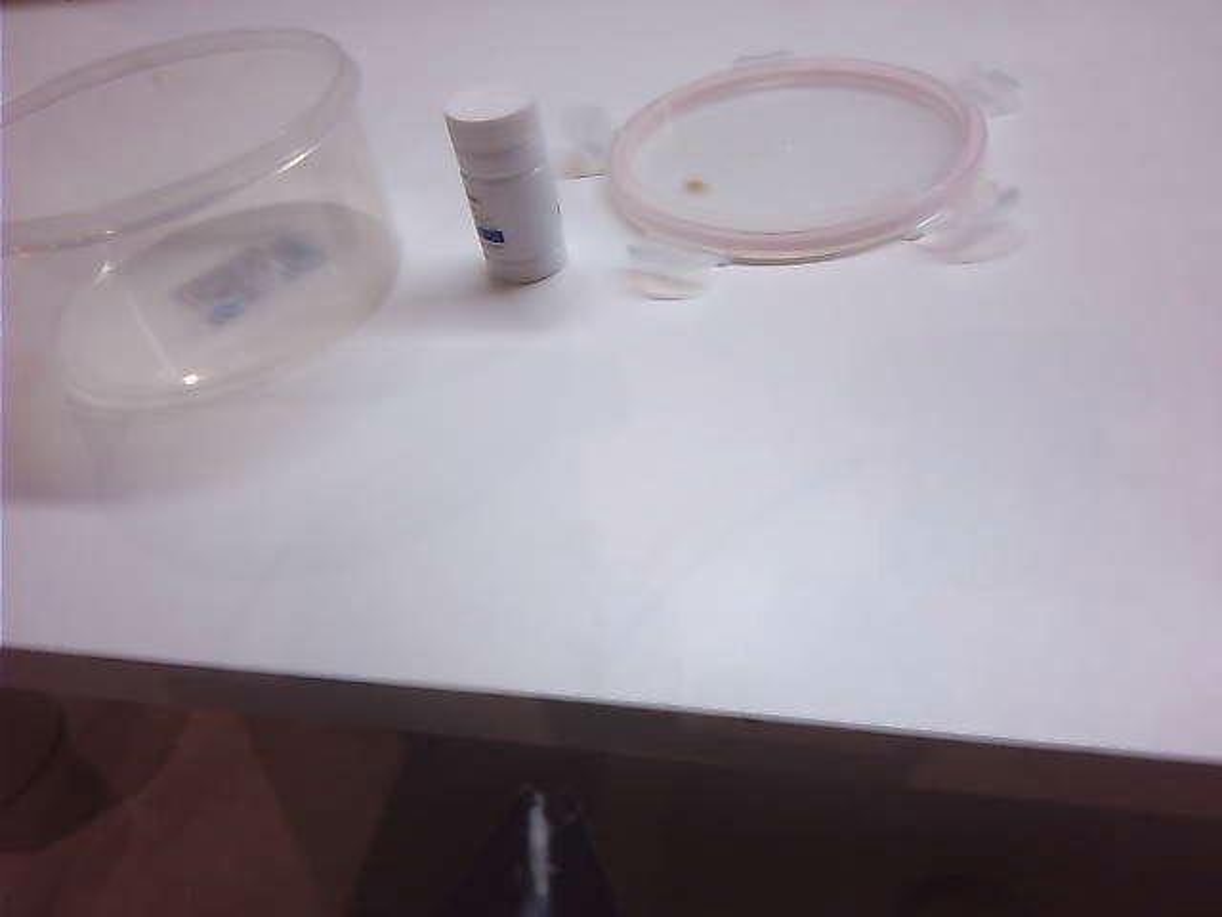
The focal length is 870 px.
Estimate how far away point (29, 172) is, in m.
0.317
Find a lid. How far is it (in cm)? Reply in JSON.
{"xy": [797, 157], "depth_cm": 36.6}
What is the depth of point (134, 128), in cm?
33.5
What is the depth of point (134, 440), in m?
0.293
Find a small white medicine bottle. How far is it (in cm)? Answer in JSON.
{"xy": [510, 186], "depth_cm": 30.3}
